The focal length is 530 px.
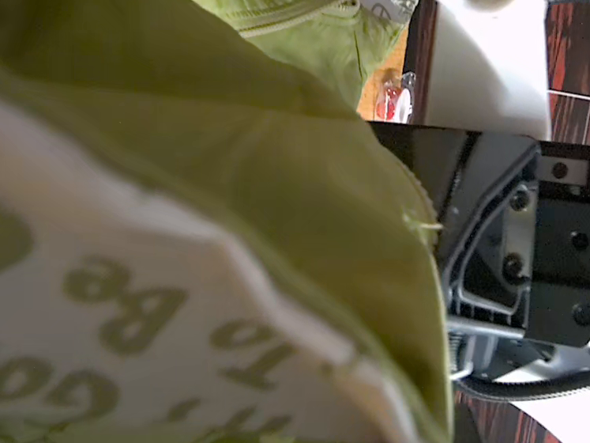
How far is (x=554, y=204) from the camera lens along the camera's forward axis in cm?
17.7

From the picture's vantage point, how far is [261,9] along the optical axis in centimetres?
32.6

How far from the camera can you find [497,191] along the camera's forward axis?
0.501 ft

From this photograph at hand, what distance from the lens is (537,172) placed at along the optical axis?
6.53 inches

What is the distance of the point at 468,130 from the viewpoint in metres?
0.18

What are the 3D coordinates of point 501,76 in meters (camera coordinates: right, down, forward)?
(0.077, -0.050, 0.182)

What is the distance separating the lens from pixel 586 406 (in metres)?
0.32

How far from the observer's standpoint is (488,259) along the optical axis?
16.5 cm

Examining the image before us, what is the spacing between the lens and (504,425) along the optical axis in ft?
2.68

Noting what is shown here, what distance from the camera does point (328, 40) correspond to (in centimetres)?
39.8
